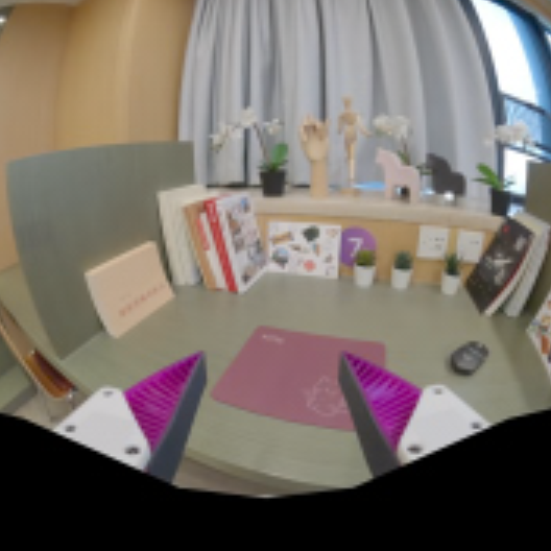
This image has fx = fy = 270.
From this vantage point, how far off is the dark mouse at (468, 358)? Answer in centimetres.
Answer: 37.7 cm
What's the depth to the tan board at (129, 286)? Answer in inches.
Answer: 22.1 in
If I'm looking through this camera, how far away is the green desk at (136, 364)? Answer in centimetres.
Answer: 44.3 cm
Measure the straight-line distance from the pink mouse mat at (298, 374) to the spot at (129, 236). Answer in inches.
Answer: 19.1 in
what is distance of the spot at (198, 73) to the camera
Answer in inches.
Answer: 37.5 in
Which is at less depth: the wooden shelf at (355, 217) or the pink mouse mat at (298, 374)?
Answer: The pink mouse mat
